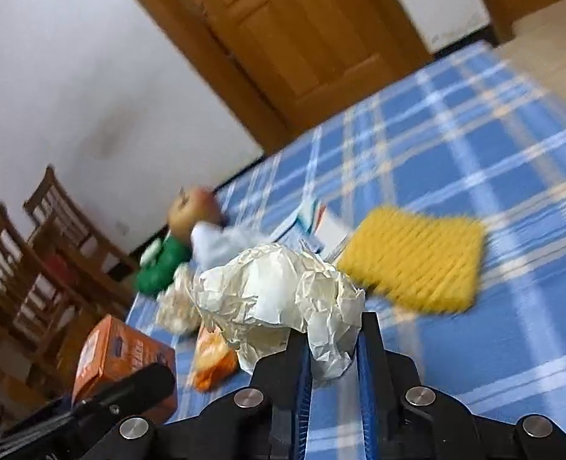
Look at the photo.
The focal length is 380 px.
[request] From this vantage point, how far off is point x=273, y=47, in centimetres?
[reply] 188.0 cm
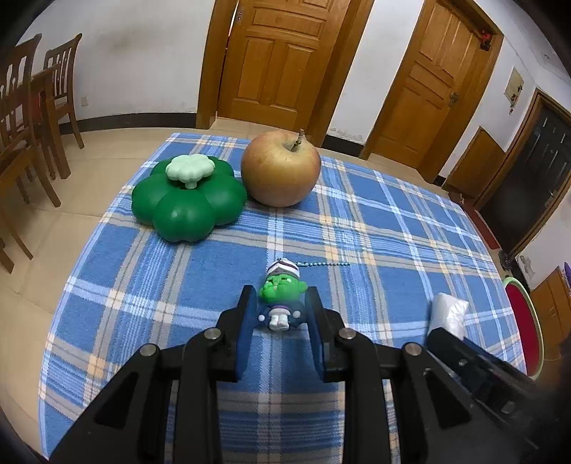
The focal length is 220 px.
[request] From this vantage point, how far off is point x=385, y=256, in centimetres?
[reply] 19.1 cm
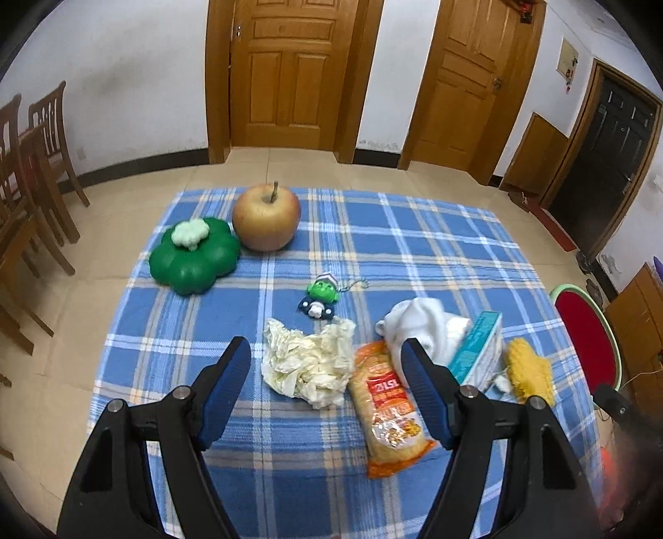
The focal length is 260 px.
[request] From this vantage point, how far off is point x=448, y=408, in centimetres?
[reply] 6.6 cm
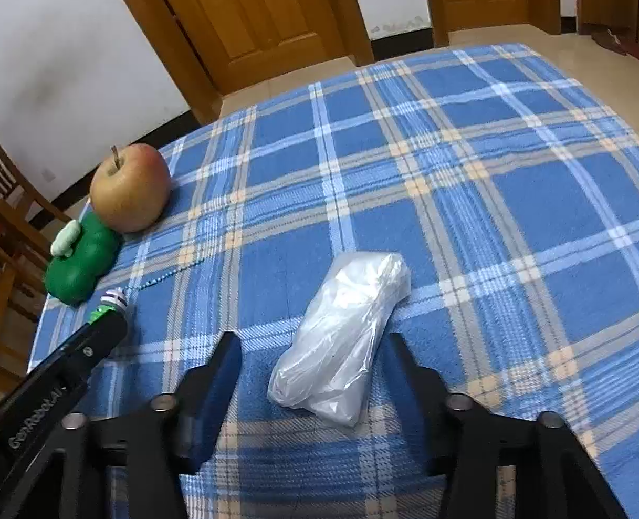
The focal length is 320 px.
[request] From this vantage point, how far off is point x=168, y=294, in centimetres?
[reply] 18.9 cm
